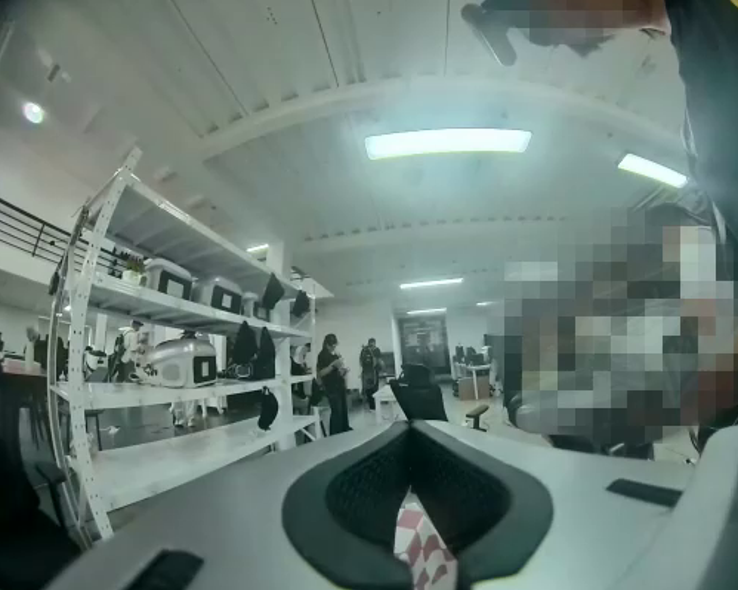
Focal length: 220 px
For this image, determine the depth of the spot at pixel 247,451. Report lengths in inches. Around 44 in.
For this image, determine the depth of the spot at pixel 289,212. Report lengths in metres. Close to 2.63 m.
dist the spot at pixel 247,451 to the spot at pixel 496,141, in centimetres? My estimate is 262 cm.
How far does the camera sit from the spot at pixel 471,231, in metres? It's about 2.91 m away.
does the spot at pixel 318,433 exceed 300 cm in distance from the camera Nope
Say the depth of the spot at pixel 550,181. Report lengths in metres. Estimated at 1.95 m.
